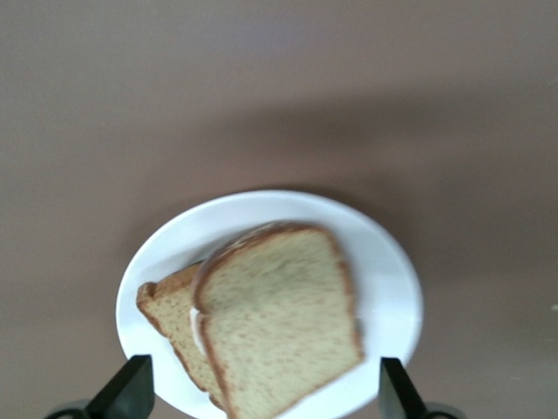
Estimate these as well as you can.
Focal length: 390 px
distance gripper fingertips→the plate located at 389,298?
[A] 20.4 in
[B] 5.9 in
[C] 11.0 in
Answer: B
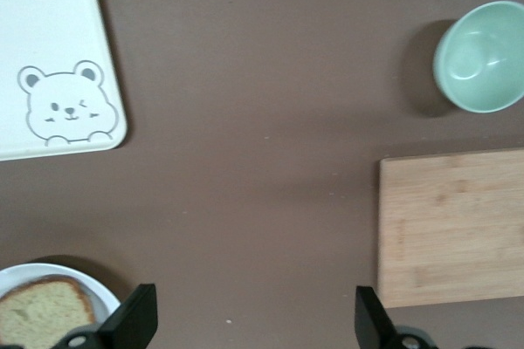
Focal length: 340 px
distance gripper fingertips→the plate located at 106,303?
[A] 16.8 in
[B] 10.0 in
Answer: A
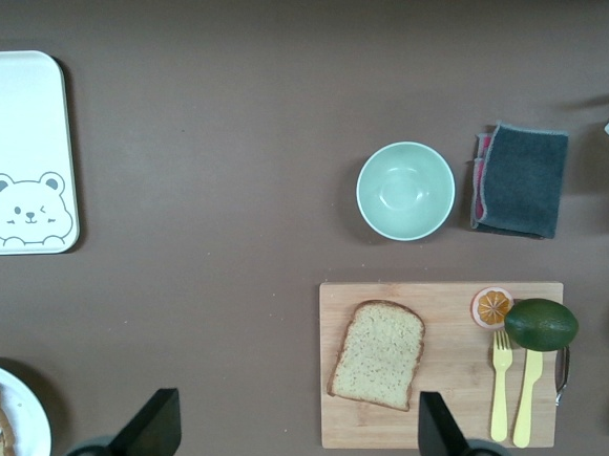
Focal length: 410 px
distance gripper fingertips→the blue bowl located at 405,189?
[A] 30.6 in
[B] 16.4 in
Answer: B
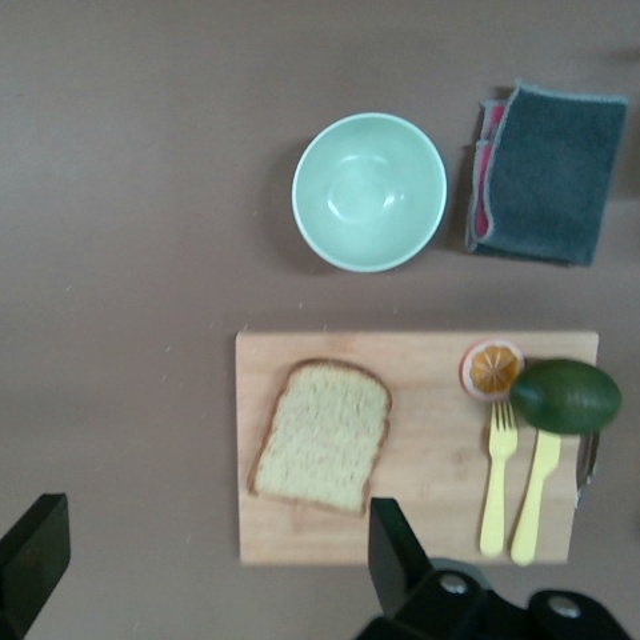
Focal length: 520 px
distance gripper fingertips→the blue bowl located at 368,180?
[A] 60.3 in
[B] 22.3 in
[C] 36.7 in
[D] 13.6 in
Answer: D
